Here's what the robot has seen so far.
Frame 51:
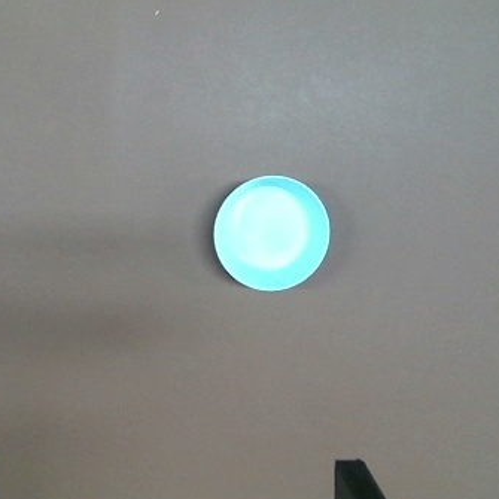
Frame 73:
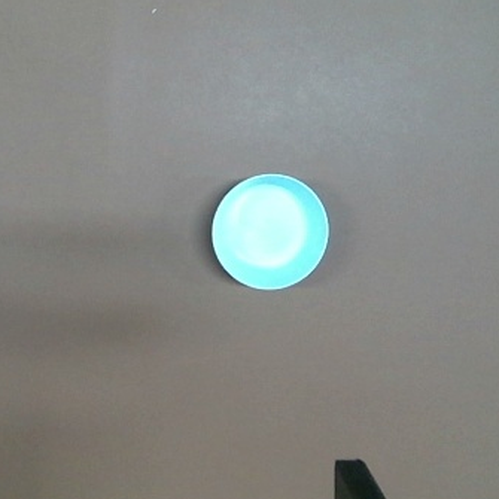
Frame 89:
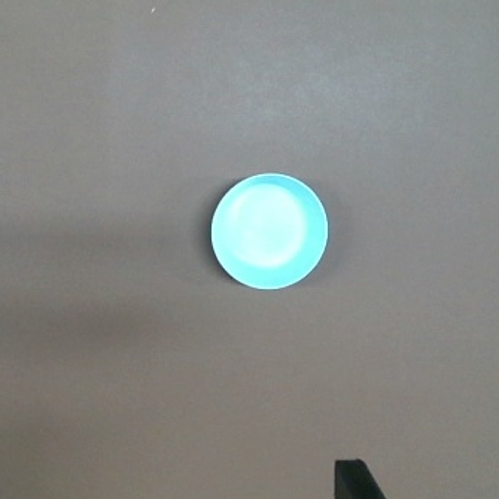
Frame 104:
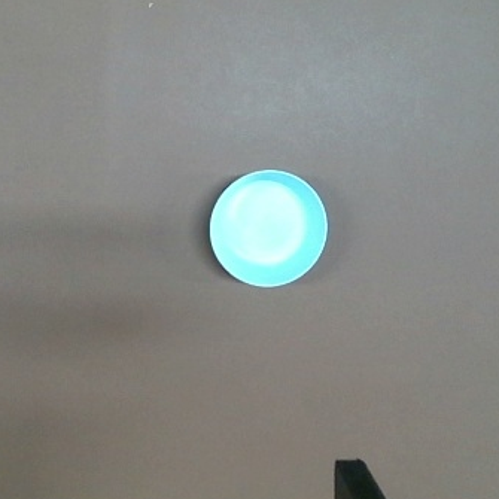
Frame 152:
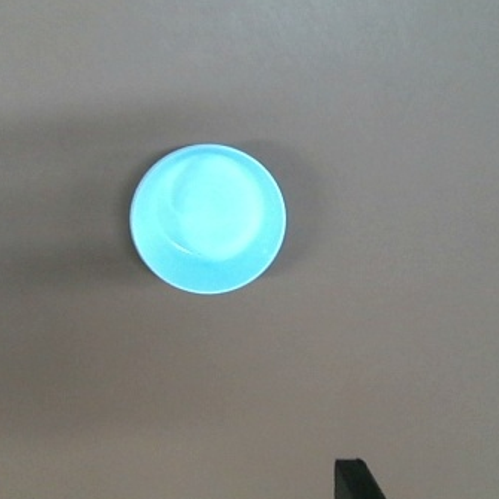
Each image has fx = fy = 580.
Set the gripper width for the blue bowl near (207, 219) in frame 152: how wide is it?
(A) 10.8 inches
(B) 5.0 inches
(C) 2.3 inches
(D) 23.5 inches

(B) 5.0 inches

